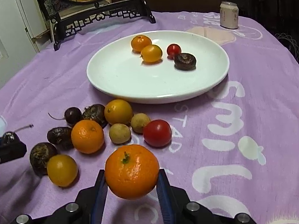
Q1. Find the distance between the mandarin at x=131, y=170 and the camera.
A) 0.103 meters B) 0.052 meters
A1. A)

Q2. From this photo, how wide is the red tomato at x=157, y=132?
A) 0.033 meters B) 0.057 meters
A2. A)

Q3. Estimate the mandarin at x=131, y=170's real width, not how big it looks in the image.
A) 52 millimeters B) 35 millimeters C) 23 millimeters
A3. B)

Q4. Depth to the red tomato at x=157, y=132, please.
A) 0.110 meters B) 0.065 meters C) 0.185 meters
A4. C)

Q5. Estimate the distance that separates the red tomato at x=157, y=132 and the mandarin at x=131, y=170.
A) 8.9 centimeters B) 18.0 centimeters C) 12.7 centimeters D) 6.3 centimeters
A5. A)

